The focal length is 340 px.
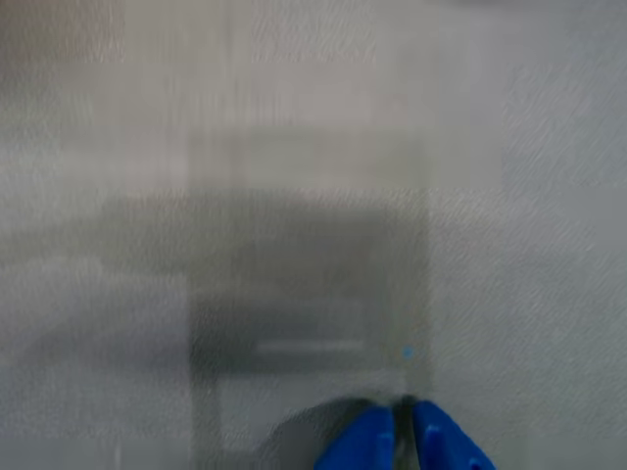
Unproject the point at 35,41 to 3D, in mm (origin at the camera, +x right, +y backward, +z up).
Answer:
(-66, -80, 48)

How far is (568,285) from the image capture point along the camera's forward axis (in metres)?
0.090

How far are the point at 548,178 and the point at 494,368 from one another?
0.052 metres

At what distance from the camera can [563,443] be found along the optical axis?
0.296 feet

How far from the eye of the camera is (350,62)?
86mm

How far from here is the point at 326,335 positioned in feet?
0.279

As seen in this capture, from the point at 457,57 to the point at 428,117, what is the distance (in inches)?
0.69

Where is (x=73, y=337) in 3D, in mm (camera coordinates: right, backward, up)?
(-56, -80, -23)

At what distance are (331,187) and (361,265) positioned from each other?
2.1cm

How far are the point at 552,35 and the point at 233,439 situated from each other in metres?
0.134

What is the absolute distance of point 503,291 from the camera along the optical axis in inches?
3.49

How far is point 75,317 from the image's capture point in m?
0.080

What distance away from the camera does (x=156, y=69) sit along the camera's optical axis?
0.082 metres

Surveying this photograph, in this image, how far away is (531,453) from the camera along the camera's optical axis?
88 mm

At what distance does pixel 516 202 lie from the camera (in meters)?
0.089

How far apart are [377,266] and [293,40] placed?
0.060 meters

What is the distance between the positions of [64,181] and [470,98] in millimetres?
102

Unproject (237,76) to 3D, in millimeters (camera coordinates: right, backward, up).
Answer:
(-18, -84, 40)
